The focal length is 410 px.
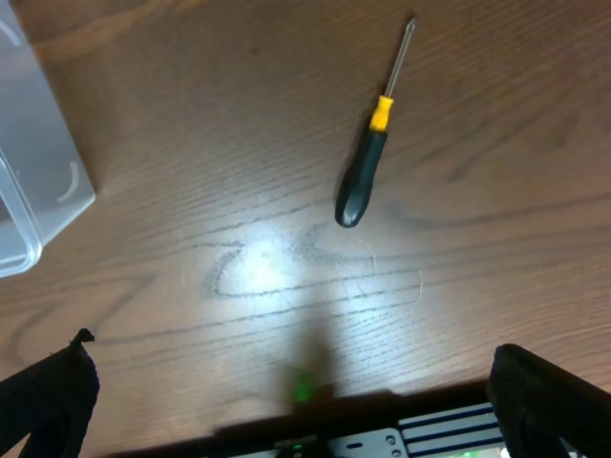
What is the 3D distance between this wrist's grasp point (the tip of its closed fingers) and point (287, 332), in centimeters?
29.2

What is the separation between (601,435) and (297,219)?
0.911ft

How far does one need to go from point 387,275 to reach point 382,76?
0.520 feet

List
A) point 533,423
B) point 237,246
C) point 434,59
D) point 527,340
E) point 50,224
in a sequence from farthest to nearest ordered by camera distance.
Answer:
point 527,340
point 237,246
point 434,59
point 50,224
point 533,423

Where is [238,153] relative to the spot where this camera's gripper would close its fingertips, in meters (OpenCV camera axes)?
(-0.047, -0.092, 0.219)

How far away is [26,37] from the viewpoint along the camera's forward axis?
287mm

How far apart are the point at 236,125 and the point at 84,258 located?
0.610 feet

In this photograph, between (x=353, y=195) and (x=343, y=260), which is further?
(x=343, y=260)

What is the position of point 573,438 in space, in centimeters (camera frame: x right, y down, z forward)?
(4.4, 3.4, 6.9)

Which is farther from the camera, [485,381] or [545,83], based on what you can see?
[485,381]

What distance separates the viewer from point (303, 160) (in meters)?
0.314

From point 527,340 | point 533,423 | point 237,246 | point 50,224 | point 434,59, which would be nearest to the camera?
point 533,423

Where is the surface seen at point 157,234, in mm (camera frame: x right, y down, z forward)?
(-126, 5, 346)

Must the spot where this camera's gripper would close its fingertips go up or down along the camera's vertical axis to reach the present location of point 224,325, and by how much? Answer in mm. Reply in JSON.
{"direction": "down", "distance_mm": 55}

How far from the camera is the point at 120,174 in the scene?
1.069 feet

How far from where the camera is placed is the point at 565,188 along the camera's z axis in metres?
0.313

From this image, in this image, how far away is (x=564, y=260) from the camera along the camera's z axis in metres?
0.337

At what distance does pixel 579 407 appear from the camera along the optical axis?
6.9cm

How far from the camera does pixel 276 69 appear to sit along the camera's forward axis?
289mm

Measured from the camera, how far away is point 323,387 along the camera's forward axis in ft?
1.328

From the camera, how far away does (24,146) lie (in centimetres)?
25.9

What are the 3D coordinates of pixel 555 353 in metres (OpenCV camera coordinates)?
(0.222, 0.110, 0.374)

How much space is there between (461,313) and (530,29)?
0.222 m

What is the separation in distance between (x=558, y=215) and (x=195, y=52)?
0.972ft

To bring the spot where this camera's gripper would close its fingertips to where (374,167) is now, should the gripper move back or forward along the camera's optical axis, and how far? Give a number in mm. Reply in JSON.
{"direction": "forward", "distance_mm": 208}

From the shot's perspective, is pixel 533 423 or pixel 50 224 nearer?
pixel 533 423

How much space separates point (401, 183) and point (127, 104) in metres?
0.215
